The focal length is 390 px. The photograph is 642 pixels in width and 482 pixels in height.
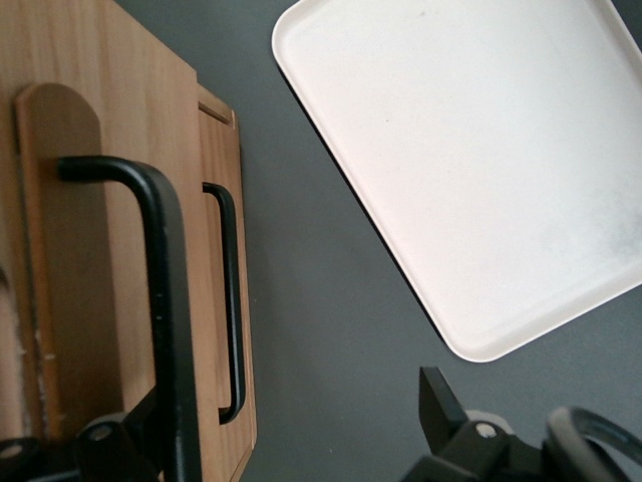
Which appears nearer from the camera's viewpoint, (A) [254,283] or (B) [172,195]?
(B) [172,195]

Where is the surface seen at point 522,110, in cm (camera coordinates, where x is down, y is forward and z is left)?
(-11.8, 34.8, -17.8)

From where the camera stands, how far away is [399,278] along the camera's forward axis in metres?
0.375

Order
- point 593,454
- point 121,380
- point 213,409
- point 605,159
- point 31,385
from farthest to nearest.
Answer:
point 605,159 → point 213,409 → point 121,380 → point 31,385 → point 593,454

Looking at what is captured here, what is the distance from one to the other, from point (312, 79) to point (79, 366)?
0.317 meters

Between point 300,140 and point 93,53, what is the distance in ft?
0.781

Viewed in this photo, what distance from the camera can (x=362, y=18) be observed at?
1.167ft

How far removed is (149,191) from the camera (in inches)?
4.48

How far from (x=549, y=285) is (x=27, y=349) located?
38.6 centimetres

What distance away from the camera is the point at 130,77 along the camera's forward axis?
16.7cm

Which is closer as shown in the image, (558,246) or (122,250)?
(122,250)

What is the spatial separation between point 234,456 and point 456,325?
0.235 meters

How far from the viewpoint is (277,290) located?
39.0 cm

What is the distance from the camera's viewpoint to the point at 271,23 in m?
0.365

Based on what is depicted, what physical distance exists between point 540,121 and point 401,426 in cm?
32.1

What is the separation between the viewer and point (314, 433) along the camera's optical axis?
400 mm

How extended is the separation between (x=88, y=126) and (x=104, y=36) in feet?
0.144

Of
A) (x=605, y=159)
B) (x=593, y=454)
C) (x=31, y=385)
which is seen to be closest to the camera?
(x=593, y=454)

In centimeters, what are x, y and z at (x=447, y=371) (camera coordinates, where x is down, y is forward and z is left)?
(12.7, 37.8, -11.9)

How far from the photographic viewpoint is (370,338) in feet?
1.259

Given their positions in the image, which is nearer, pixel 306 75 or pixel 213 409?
pixel 213 409

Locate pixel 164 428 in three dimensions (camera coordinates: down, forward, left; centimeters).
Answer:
(5.5, 11.4, 4.8)

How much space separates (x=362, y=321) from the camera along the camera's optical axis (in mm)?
383
